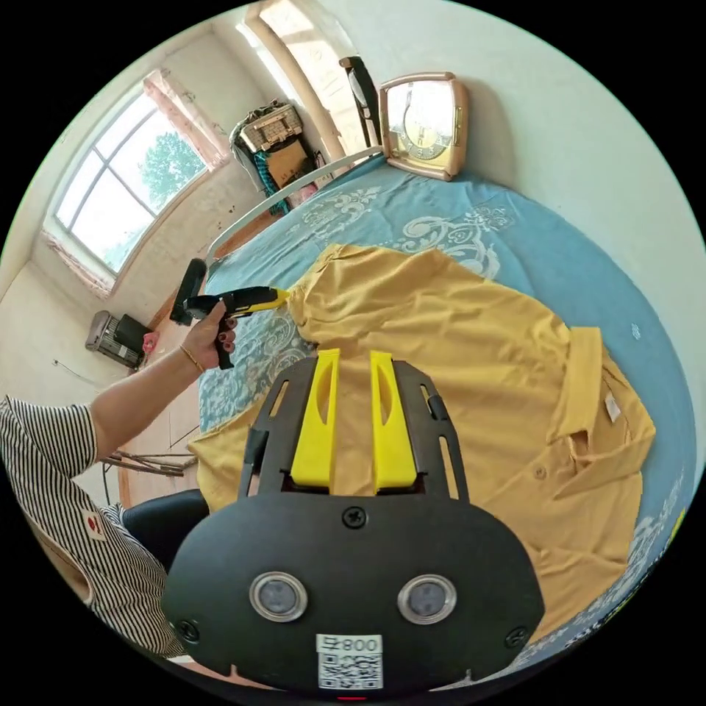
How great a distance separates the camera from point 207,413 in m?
0.46

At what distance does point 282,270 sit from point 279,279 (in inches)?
1.67

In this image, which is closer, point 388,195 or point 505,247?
point 505,247

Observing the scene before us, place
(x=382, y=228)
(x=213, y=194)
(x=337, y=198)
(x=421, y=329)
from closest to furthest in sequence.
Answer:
(x=421, y=329) → (x=382, y=228) → (x=337, y=198) → (x=213, y=194)

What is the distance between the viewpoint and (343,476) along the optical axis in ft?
0.94

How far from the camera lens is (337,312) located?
1.390 feet

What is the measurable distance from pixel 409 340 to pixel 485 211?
1.585 feet

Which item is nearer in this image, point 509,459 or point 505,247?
point 509,459

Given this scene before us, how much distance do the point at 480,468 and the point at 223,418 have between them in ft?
1.74

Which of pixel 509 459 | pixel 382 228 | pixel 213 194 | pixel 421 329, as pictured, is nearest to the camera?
pixel 509 459

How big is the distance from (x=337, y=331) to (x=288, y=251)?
1.473 ft

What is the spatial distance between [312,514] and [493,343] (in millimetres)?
343

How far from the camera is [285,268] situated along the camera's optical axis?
0.61 meters

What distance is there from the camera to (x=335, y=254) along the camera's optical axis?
520 millimetres

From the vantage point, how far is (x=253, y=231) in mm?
2633

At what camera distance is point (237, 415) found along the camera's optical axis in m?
0.41

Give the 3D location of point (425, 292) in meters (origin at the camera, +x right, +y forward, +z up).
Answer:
(0.140, 0.371, 0.125)

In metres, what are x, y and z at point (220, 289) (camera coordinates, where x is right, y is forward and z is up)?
(-0.540, 0.721, 0.280)

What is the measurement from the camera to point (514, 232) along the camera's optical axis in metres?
0.37

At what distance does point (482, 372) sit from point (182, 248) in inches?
165.73

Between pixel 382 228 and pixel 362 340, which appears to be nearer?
pixel 362 340

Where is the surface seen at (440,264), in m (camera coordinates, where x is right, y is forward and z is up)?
(0.179, 0.373, 0.189)

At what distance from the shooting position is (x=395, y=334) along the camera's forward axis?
357mm
